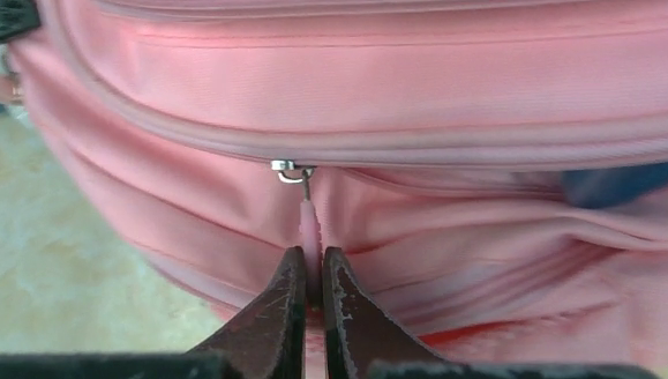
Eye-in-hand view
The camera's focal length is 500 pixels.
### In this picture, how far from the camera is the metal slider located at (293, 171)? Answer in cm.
14.6cm

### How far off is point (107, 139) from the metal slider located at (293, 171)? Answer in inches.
2.6in

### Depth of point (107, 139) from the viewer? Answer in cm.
16.5cm

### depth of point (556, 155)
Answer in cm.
11.6cm

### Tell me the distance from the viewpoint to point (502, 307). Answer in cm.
14.4cm

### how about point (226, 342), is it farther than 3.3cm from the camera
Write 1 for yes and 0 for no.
1

